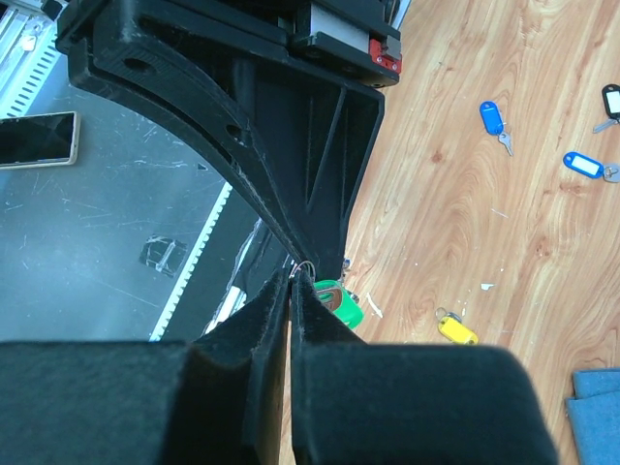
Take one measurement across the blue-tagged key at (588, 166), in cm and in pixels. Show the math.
Physical size ~ 5.0 cm
Edge pixels: (564, 156), (603, 173)
Apparent size = sqrt((603 - 564)**2 + (173 - 156)**2) = 43 px
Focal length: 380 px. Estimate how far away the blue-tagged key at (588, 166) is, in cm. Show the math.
Distance from the camera = focal length * physical size / apparent size = 380 * 5.0 / 43 = 44.2 cm
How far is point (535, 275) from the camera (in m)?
0.454
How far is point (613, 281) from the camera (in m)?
0.444
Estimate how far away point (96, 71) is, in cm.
10.2
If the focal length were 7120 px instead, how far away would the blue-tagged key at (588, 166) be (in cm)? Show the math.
Distance from the camera = focal length * physical size / apparent size = 7120 * 5.0 / 43 = 827.9 cm
